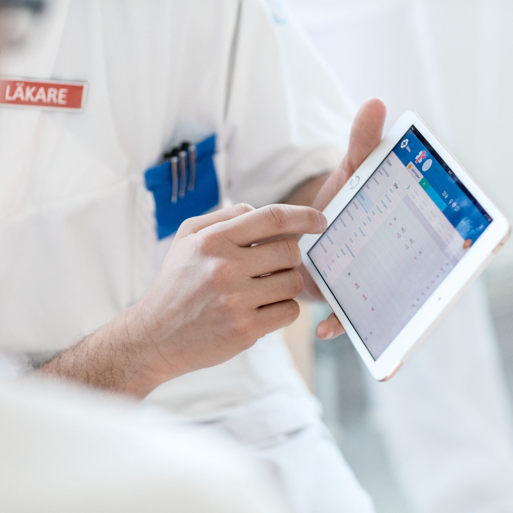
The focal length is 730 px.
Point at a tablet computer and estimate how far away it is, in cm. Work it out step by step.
Location: (401, 245)
Opposite edges: (364, 362), (438, 141)
Size in the image = sqrt((438 - 364)^2 + (362 - 141)^2) = 233 px
Real size: about 18.1 cm
Depth = focal length * real size / size in the image = 730 * 18.1 / 233 = 56.7 cm
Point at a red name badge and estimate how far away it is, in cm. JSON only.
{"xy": [37, 94], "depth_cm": 62.6}
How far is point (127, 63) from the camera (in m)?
0.65
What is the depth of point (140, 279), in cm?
72.5
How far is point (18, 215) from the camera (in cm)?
64.5
